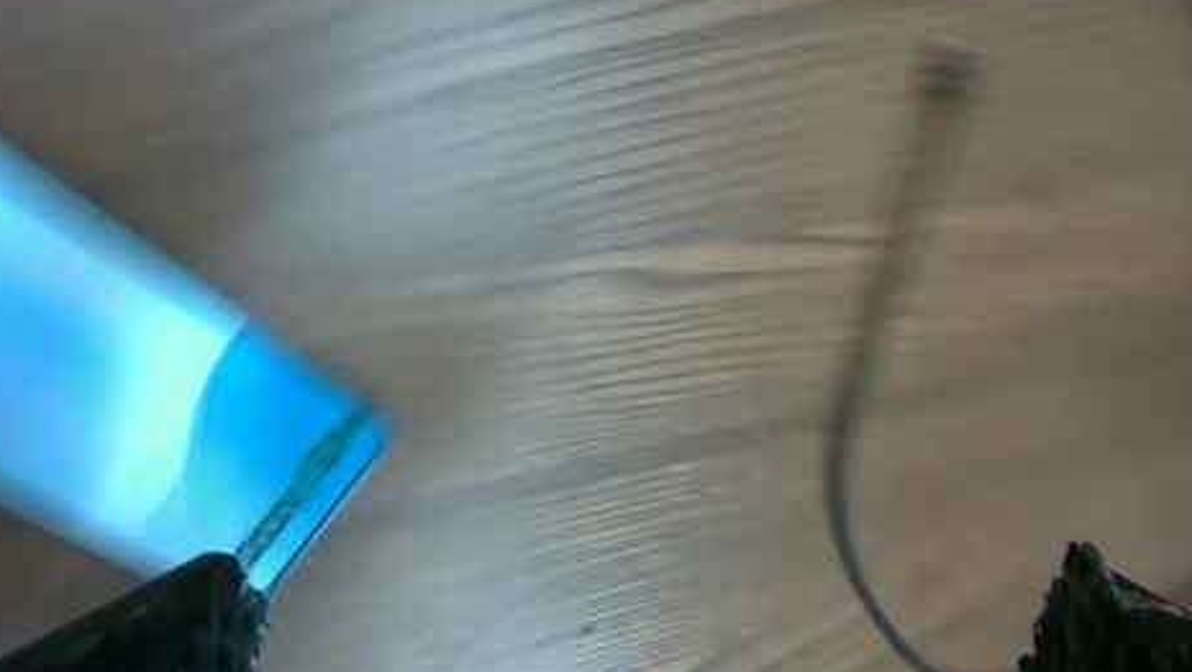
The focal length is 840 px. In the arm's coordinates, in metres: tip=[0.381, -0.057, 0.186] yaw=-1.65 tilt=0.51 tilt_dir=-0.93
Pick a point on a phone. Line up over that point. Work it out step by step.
Phone: pixel (57, 373)
Where the gripper would land: (425, 337)
Gap right in the picture ≈ -0.100 m
Gap up in the picture ≈ -0.002 m
Picture right, in the arm's axes = (cos(yaw), sin(yaw)) = (cos(-1.65), sin(-1.65)) = (-0.079, -0.997)
Picture up, in the arm's axes = (-sin(yaw), cos(yaw)) = (0.997, -0.079)
Move = gap right · picture right + gap up · picture up = -0.100 · (-0.079, -0.997) + (-0.002) · (0.997, -0.079) = (0.006, 0.100) m
Target = tip + move = (0.381, -0.057) + (0.006, 0.100) = (0.387, 0.043) m
Distance to move = √(0.006² + 0.100²) = 0.100 m
Lined up before moving (within 0.02 m)? 0.100 ≥ 0.02, so no
